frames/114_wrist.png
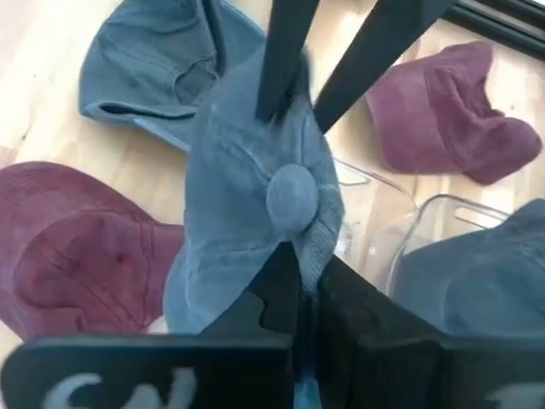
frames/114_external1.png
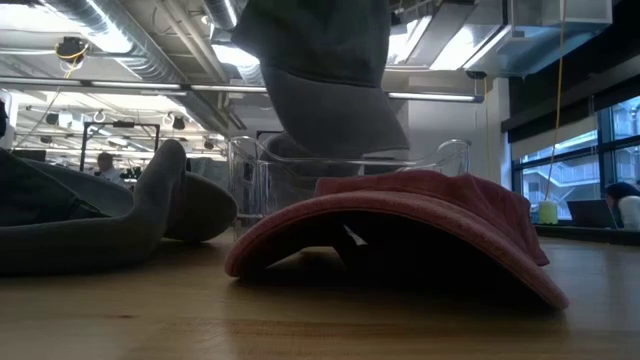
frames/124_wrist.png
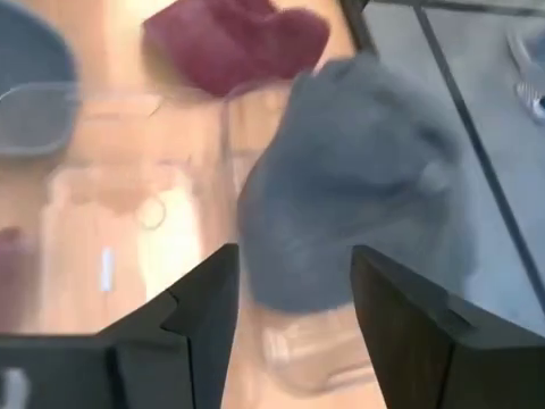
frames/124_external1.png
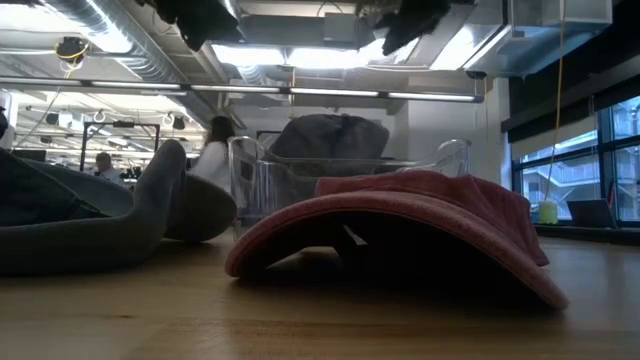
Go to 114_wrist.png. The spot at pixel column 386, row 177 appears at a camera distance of 450 millimetres.
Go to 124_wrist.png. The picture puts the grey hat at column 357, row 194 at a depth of 258 millimetres.
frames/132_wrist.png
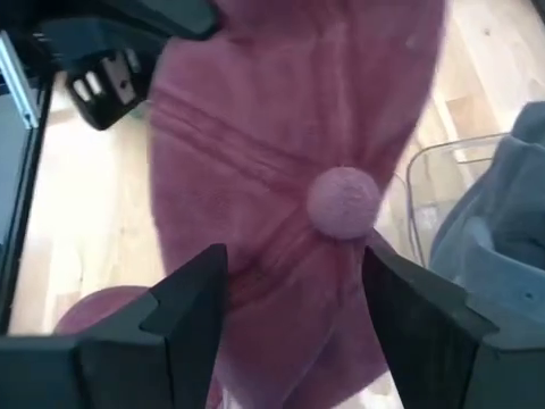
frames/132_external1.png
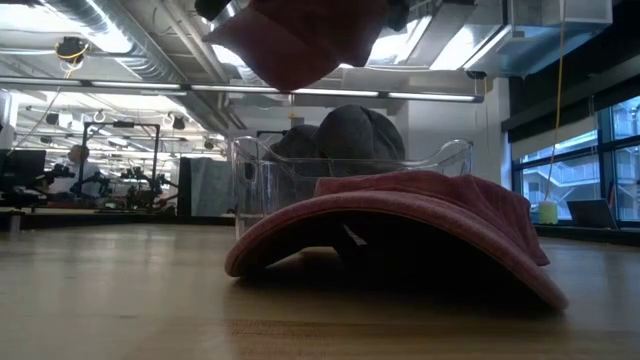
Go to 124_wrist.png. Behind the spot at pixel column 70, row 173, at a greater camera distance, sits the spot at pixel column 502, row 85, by 1675 millimetres.
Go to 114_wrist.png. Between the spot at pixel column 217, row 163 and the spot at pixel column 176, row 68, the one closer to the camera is the spot at pixel column 217, row 163.
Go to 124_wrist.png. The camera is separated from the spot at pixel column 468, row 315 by 67 millimetres.
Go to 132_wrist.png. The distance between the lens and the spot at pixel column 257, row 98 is 125 millimetres.
